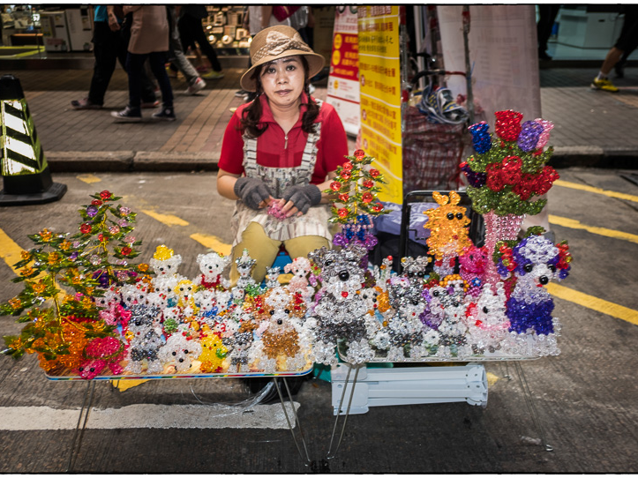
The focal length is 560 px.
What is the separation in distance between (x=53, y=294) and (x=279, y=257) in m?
1.11

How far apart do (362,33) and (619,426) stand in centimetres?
340

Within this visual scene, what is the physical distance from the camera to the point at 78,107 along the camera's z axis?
8034 millimetres

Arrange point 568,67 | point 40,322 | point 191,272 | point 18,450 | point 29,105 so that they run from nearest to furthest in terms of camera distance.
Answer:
point 40,322, point 18,450, point 191,272, point 29,105, point 568,67

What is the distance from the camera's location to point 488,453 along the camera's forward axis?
245 centimetres

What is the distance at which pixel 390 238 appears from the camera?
327cm

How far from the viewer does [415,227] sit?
3.18 metres

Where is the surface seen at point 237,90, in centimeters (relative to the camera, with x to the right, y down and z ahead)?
(-134, -245, 924)

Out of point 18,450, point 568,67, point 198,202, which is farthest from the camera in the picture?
point 568,67

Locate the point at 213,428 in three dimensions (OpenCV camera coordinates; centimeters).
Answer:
(-48, 87, 258)

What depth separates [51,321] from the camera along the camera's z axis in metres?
2.06

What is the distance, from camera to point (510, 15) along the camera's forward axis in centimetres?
359

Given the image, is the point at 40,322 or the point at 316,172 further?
the point at 316,172

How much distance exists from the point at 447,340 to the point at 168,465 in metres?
1.29

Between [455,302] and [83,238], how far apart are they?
59.4 inches

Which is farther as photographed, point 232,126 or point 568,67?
point 568,67

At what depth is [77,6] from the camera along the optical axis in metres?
11.4

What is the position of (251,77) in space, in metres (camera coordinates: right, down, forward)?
(-0.34, -0.81, 2.80)

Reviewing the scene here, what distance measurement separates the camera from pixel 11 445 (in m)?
2.47

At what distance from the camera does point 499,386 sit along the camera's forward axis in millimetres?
2890

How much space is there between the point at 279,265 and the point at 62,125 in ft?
18.5

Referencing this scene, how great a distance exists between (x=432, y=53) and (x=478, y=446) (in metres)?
3.76

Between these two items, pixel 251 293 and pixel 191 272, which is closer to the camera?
pixel 251 293
